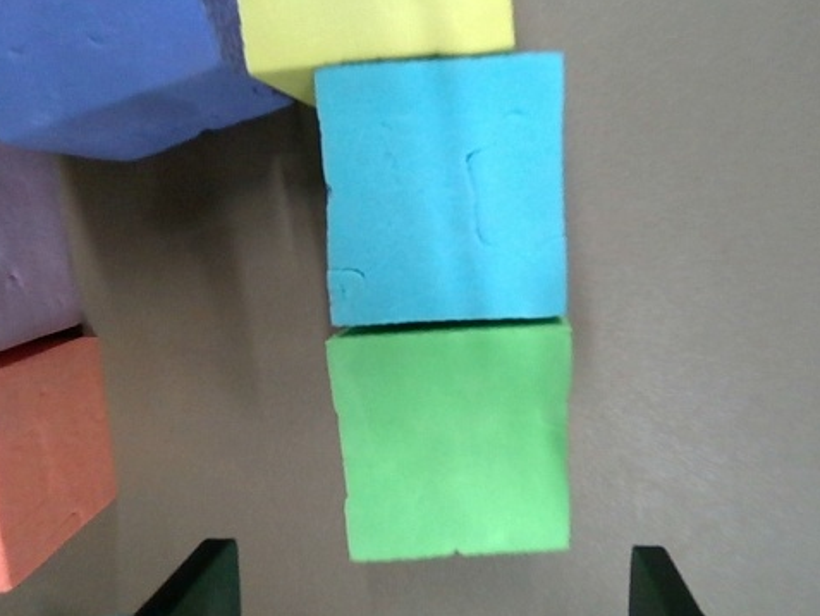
1. Someone faces the lens and wants the orange cube at pixel 16,432. Starting from the green block at pixel 451,410, which way should they reach, their left or right?
right
2. A person facing toward the camera: which side of the blue block at pixel 444,152 is the orange cube at pixel 16,432 on for them, left or right?
right
